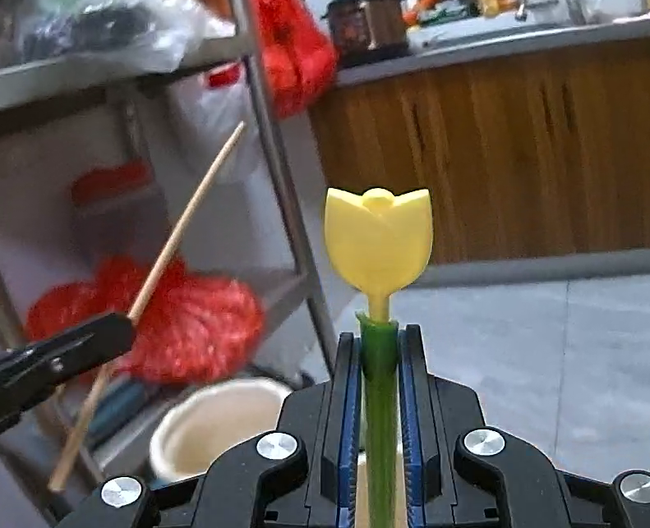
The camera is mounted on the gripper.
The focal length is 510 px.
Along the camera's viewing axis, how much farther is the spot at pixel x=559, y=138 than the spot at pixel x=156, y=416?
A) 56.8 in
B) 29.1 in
B)
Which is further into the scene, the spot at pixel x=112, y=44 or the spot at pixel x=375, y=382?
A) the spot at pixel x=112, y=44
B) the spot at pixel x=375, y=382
A)
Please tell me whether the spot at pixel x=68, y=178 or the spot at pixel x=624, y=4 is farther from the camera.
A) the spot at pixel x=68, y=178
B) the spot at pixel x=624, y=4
B)
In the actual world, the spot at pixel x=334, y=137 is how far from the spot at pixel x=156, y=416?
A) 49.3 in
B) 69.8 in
A)
